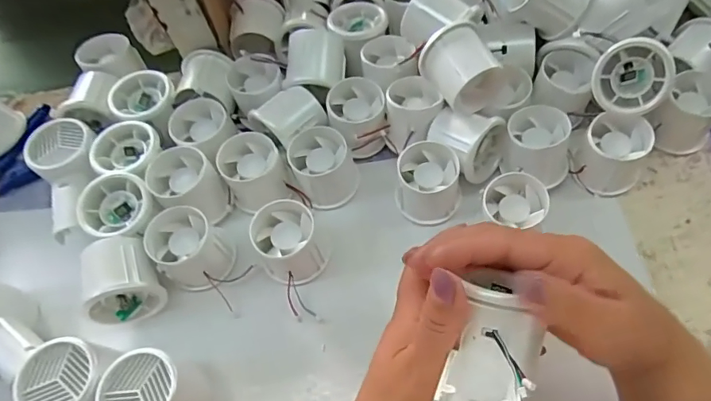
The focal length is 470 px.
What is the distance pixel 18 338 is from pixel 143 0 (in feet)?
0.947

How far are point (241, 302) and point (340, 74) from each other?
229 millimetres

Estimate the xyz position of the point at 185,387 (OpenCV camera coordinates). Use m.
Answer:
(-0.129, 0.144, 0.363)

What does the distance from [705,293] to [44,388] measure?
1.625ft

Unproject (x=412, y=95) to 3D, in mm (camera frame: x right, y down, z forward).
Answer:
(54, -95, 434)

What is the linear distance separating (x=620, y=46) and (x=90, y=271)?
0.447 meters

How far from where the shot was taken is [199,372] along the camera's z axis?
370 millimetres

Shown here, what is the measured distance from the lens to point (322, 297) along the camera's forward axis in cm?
38.7

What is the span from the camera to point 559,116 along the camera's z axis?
0.385 metres

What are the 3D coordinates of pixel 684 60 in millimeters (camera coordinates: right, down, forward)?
(296, -126, 404)

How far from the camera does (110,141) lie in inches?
17.41

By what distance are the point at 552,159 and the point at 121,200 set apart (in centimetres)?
36.2

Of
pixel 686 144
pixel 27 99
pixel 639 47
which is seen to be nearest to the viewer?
pixel 639 47

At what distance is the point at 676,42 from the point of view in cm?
41.6

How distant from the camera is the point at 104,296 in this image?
1.214 feet

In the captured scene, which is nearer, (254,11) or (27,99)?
(254,11)

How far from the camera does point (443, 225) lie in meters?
0.403

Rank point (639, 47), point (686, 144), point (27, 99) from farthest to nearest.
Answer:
point (27, 99) → point (686, 144) → point (639, 47)

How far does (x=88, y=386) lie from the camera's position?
0.328 meters

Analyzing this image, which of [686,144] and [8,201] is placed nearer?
[686,144]

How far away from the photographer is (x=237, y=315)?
387 millimetres

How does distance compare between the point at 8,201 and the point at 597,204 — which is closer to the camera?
the point at 597,204

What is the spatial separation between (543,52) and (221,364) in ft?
1.263
